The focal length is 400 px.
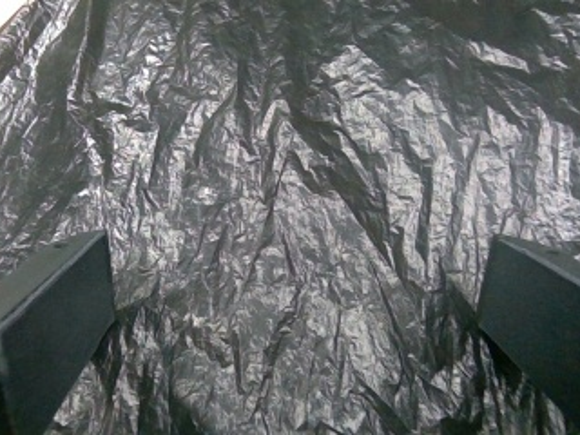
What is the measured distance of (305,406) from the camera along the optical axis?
103mm

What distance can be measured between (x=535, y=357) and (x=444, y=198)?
0.06 metres

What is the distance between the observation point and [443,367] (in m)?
0.11

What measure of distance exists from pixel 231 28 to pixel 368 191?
87 millimetres

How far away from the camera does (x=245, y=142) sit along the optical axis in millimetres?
134

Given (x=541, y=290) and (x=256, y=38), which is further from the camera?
(x=256, y=38)

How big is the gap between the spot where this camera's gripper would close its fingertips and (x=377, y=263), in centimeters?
2.9

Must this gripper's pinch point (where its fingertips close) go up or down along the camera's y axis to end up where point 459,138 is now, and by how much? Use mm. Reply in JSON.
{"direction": "up", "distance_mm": 33}

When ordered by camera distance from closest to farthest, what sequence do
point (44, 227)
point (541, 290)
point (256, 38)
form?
point (541, 290)
point (44, 227)
point (256, 38)

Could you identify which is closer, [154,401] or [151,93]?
[154,401]

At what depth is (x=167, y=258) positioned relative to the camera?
0.12 metres

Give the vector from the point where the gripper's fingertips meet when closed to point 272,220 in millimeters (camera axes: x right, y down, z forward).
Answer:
(-4, -6, 11)

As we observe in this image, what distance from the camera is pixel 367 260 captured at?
0.395ft

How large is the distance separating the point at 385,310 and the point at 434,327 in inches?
0.52

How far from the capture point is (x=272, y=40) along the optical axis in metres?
0.15

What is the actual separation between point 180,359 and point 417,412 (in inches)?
2.51

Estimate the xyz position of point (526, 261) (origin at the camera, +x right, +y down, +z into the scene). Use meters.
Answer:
(0.045, 0.009, 0.080)

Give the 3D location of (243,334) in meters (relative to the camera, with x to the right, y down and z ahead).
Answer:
(-0.013, 0.033, 0.111)

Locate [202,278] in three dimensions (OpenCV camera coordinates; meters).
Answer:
(-0.027, 0.018, 0.116)

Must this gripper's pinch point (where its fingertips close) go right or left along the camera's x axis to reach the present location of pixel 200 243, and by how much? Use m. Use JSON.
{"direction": "left", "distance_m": 0.027}

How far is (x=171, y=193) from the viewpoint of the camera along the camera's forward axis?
12.5 centimetres

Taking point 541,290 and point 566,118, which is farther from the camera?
point 566,118

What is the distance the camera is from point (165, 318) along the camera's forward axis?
0.360 ft

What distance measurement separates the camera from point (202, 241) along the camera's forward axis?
0.12 meters

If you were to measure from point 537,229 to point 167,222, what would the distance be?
0.347 feet

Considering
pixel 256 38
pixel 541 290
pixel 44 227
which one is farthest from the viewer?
pixel 256 38

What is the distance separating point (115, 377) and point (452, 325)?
0.08 metres
